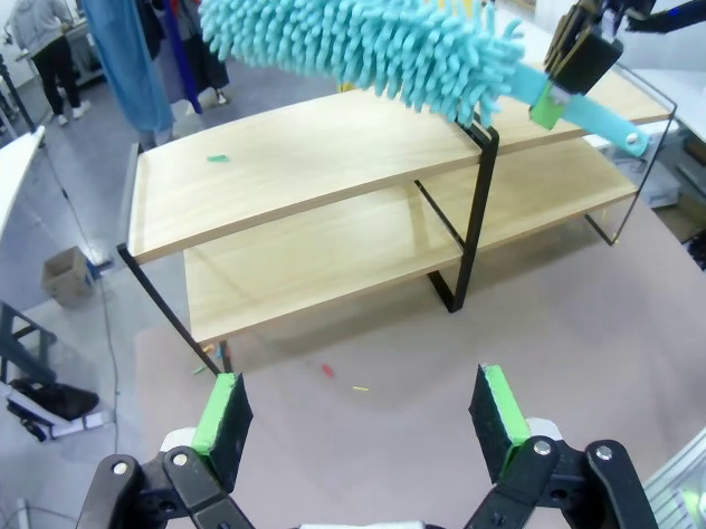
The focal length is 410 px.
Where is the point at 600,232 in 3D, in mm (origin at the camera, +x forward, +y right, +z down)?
(777, 543, -72)

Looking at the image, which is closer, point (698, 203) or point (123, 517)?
point (123, 517)

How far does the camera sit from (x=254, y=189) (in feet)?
1.379

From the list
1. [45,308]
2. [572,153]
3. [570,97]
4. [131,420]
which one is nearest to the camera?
[570,97]

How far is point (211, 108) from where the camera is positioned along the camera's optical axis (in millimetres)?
2888

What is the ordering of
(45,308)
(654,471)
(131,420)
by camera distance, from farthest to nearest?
(45,308) → (131,420) → (654,471)

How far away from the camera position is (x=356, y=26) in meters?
0.274

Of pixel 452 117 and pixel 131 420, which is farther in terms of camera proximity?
pixel 131 420

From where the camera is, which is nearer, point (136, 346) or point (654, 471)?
point (654, 471)

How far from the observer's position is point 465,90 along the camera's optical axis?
0.946 ft

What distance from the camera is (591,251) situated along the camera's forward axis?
0.752 metres

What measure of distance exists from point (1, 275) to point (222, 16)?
2.861m

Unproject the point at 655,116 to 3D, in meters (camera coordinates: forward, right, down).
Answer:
(0.483, 0.476, -0.236)

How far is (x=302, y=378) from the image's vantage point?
64.4 centimetres

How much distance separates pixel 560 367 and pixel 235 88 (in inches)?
126.82

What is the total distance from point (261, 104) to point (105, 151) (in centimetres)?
131.6

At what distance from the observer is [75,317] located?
176.1 centimetres

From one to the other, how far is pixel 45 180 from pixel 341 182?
3.414 m

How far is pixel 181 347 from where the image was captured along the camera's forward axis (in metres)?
0.686

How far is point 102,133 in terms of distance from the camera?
9.594 feet

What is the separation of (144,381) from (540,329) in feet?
2.348

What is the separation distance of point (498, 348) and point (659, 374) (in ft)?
1.083

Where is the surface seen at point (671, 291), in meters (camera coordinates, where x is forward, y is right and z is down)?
(0.671, 0.676, 0.055)
